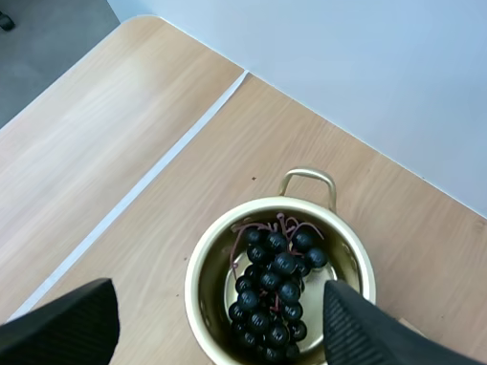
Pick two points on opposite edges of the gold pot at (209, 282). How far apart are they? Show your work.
Physical size ≈ 16.3 cm
Edge pixels: (199, 342), (359, 242)
Size in pixels = sqrt((359 - 199)^2 + (342 - 242)^2) = 189 px
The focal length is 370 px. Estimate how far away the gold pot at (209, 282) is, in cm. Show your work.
Depth = focal length * physical size / size in pixels = 370 * 16.3 / 189 = 31.9 cm
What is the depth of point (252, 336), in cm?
33.8
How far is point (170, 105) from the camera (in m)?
0.494
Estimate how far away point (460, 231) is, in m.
0.397
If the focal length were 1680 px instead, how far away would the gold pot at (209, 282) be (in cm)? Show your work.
Depth = focal length * physical size / size in pixels = 1680 * 16.3 / 189 = 144.9 cm
